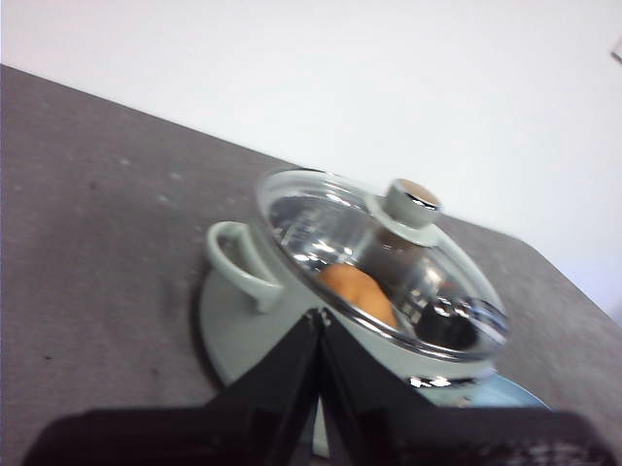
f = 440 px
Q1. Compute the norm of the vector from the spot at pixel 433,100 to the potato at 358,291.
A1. About 64.8 cm apart.

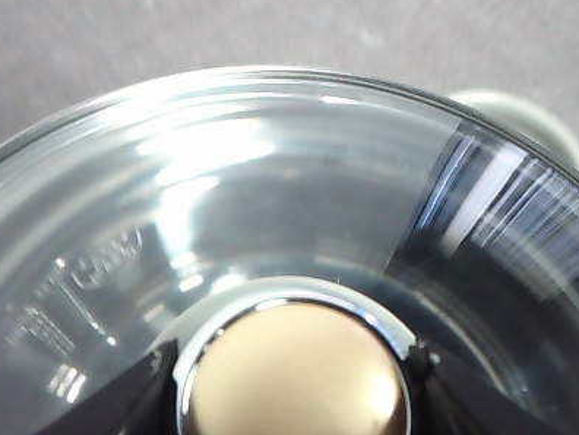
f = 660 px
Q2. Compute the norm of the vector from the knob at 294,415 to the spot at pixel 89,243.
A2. About 11.7 cm apart.

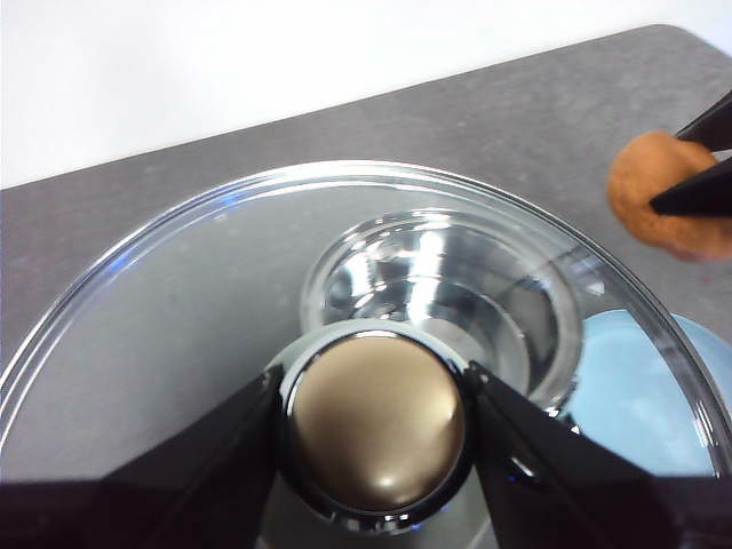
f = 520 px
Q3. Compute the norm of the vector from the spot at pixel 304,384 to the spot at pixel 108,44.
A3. About 71.1 cm apart.

